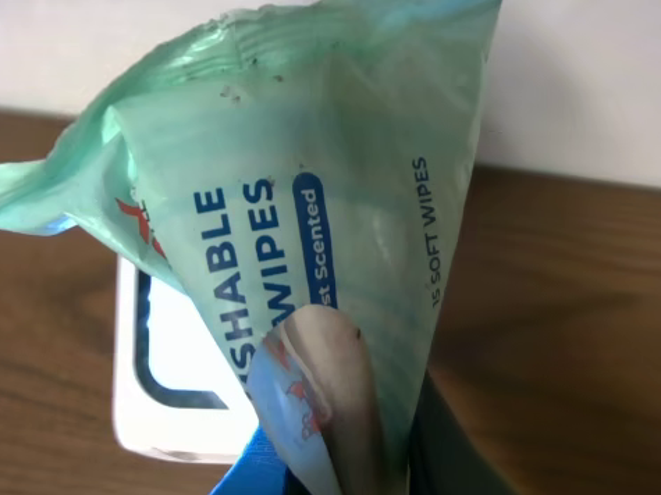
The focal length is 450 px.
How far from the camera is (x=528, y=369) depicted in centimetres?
21.5

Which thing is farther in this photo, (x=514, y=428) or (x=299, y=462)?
(x=514, y=428)

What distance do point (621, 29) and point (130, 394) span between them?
0.848 ft

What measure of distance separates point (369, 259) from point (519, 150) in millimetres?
209

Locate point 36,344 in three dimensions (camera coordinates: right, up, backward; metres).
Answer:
(-0.142, -0.047, -0.221)

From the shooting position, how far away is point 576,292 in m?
0.228

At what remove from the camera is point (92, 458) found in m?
0.203

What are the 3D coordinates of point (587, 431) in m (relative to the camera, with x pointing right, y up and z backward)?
(0.120, -0.086, -0.205)

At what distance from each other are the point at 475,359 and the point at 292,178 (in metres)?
0.181

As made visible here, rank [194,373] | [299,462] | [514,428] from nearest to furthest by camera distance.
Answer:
[299,462] < [194,373] < [514,428]

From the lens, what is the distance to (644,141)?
231mm

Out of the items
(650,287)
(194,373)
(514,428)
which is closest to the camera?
(194,373)

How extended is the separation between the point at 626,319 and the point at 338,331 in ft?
0.717

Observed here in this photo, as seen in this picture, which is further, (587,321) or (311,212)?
(587,321)

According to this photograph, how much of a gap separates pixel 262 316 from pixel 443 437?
0.030 m

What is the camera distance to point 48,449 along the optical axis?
204mm

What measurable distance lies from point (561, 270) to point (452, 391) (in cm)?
8.7

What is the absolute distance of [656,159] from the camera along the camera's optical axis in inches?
9.34

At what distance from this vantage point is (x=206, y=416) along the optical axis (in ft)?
0.488

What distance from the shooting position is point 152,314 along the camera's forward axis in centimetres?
15.2

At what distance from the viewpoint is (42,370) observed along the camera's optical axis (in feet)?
0.709

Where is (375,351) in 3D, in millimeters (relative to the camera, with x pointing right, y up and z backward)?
(7, -15, -66)

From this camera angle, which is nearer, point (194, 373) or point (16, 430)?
point (194, 373)
